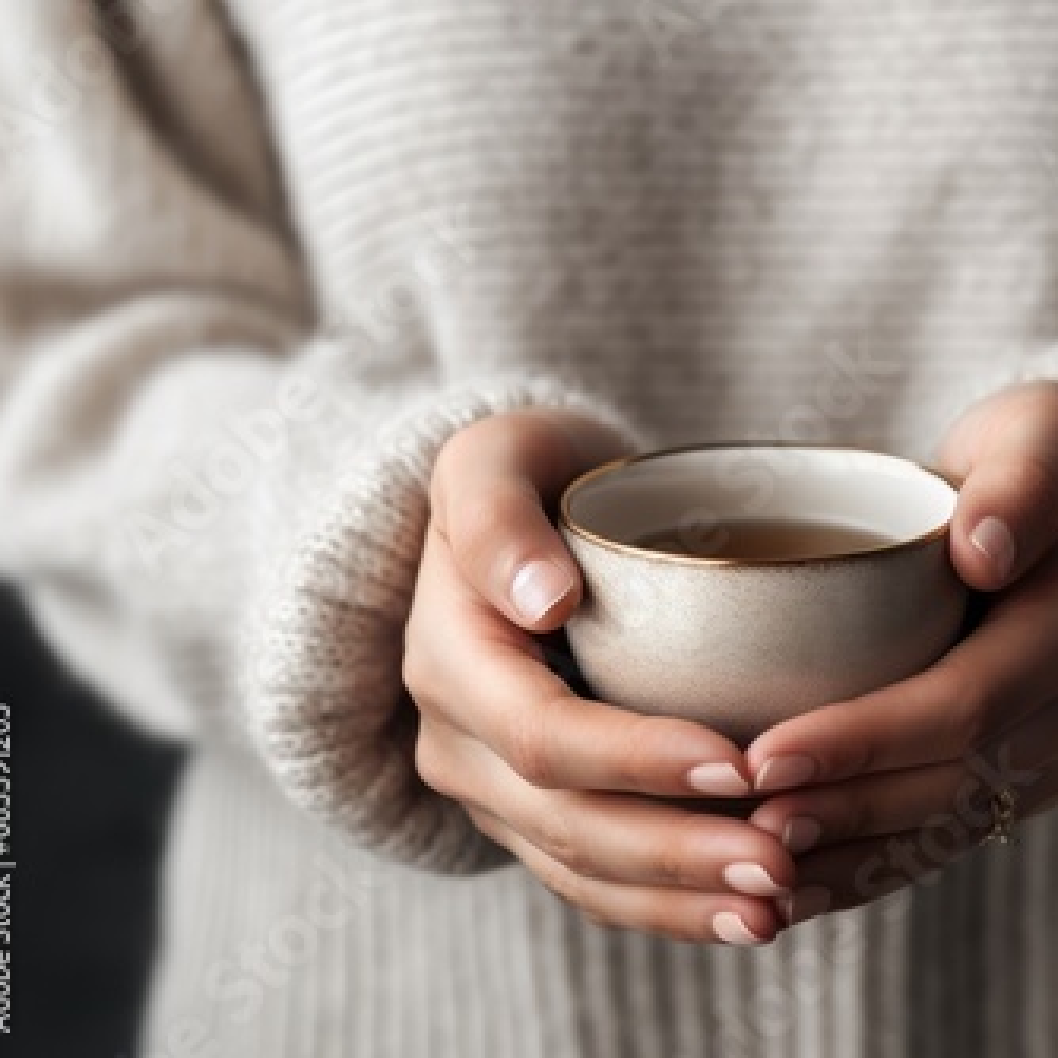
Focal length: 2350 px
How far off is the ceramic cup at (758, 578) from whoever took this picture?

around 0.50 metres

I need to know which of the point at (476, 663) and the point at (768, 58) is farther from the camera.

the point at (768, 58)

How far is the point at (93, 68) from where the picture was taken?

around 0.73 metres

